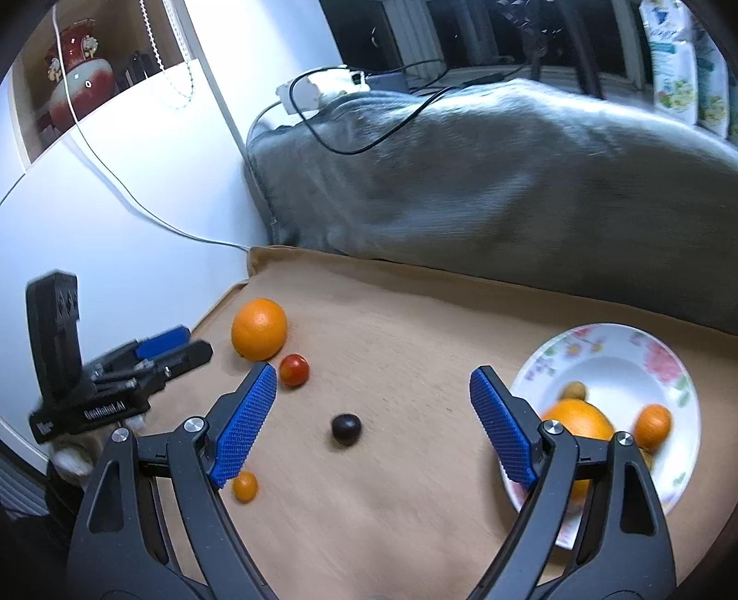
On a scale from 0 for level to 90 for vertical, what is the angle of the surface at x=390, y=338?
About 0°

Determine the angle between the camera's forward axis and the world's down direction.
About 47°

